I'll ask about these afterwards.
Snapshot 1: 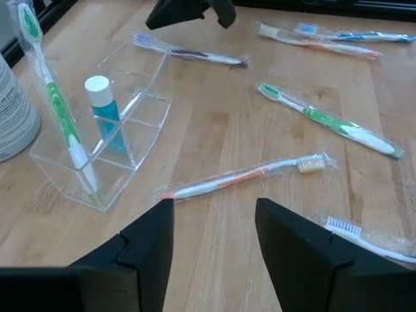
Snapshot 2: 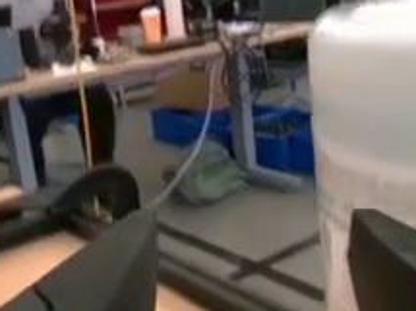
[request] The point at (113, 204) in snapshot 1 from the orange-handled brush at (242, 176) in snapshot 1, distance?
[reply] Approximately 13.8 centimetres.
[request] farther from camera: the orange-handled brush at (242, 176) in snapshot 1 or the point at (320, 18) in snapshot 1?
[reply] The point at (320, 18) in snapshot 1.
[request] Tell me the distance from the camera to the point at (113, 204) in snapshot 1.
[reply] Approximately 28.6 centimetres.
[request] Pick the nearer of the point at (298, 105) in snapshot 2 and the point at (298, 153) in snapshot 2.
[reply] The point at (298, 153) in snapshot 2.
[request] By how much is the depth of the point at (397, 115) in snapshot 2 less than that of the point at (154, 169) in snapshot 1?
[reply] 18.2 centimetres.
